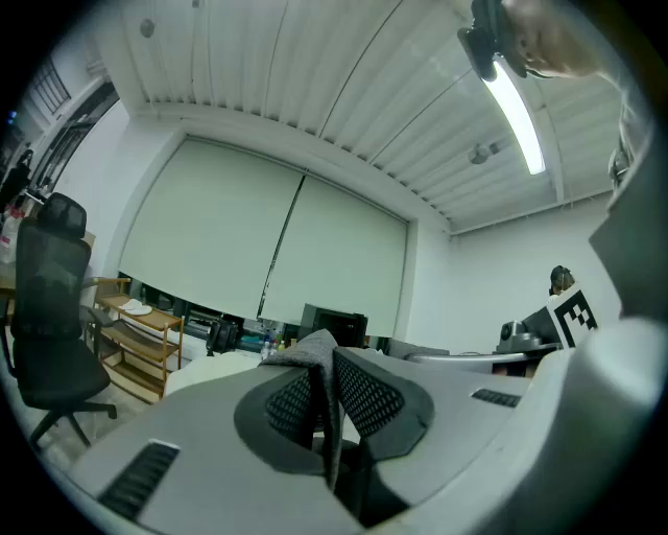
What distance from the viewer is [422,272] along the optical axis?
2098mm

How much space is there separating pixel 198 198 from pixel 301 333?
170.0cm

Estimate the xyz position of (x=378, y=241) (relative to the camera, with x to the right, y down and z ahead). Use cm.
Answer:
(59.2, -35.1, 207.1)

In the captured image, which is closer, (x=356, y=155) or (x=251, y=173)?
(x=251, y=173)

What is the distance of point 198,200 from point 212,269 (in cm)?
75.5

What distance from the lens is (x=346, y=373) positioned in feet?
0.302

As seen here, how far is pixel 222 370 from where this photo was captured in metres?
0.827

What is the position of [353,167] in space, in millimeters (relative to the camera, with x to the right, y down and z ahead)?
(230, -1234, 1743)

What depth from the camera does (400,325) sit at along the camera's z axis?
1.972 metres

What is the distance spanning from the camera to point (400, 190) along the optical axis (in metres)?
2.018

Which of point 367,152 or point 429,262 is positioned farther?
point 429,262

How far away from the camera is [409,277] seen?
6.854 ft

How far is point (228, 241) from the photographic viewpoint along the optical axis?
1.355 m

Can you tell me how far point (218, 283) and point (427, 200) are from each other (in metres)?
2.974

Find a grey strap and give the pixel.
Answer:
(312, 350)

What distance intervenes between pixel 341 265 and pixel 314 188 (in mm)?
994

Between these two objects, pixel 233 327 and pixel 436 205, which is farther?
pixel 436 205

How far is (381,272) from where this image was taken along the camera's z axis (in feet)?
6.673
